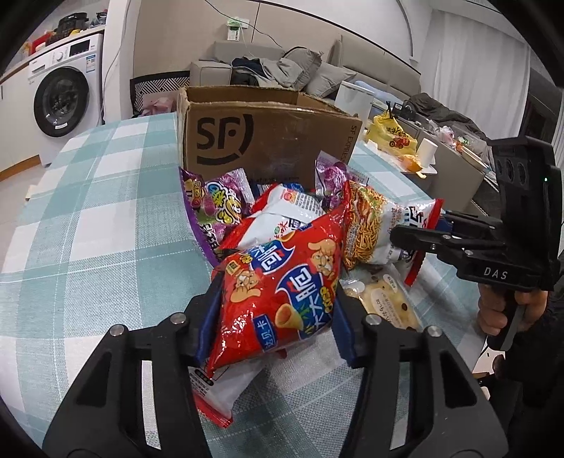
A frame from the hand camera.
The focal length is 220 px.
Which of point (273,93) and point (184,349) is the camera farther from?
point (273,93)
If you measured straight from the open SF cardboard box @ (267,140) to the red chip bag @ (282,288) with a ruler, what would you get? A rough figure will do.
202 millimetres
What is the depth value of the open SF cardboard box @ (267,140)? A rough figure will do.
248 millimetres
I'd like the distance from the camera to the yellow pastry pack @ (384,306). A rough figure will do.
138 millimetres
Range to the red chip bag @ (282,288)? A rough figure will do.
92 millimetres
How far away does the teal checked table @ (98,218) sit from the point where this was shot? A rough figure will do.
216 millimetres
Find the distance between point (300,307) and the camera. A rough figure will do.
90 millimetres
